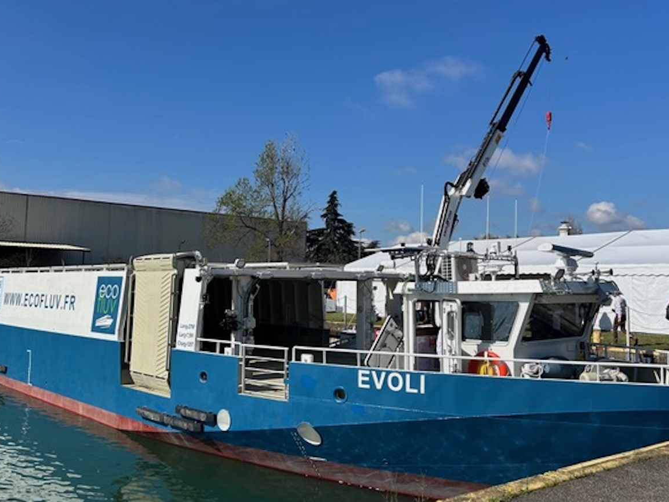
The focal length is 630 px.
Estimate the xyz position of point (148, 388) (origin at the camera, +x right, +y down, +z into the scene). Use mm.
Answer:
(-3993, 2955, 13644)

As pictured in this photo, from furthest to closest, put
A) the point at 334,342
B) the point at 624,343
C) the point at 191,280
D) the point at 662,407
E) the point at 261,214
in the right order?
the point at 261,214 → the point at 624,343 → the point at 334,342 → the point at 191,280 → the point at 662,407

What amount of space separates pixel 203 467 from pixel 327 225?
5691 centimetres

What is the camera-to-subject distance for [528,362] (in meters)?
8.58

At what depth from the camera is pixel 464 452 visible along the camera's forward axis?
907 centimetres

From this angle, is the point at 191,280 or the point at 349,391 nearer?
the point at 349,391

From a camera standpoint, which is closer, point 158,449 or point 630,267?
point 158,449

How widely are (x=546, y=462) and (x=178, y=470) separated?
6.89 metres

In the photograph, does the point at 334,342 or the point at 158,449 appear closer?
the point at 158,449

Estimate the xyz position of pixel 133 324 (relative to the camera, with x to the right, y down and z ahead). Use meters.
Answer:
(-4.47, 1.63, 14.09)

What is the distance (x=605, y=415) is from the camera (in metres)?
8.35

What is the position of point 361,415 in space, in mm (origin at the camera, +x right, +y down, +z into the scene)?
(425, 2581, 9836)

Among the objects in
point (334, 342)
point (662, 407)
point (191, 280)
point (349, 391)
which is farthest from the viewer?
point (334, 342)

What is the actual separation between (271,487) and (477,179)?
6.91m

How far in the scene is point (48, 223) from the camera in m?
50.8

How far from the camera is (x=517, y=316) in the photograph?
31.3 feet

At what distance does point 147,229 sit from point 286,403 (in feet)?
155

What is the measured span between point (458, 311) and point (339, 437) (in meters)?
2.79

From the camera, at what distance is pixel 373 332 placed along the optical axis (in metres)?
14.6

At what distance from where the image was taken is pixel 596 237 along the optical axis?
2969 centimetres

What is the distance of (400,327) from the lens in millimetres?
11582

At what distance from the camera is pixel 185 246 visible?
184 ft

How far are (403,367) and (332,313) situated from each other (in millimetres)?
25539
